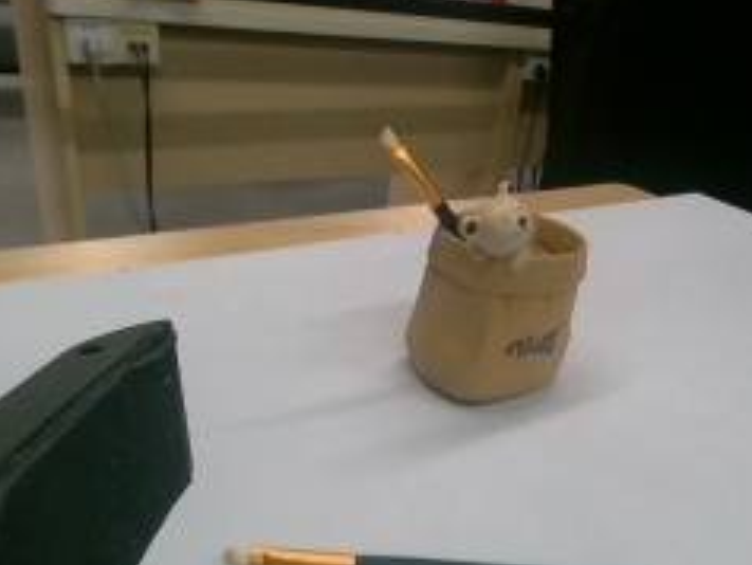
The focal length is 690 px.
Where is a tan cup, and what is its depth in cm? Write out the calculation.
Position in the image: (490, 328)
Endpoints: (419, 290), (568, 322)
Size in pixels = √((568 − 419)² + (322 − 290)²) = 152 px
Actual size ≈ 7.4 cm
Depth = focal length × actual size / size in pixels = 690 × 7.4 / 152 = 33.6 cm
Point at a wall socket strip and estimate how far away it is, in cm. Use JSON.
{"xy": [106, 42], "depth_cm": 136.4}
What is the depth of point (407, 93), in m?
1.838
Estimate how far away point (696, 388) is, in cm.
38.3
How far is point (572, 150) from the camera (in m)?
1.661
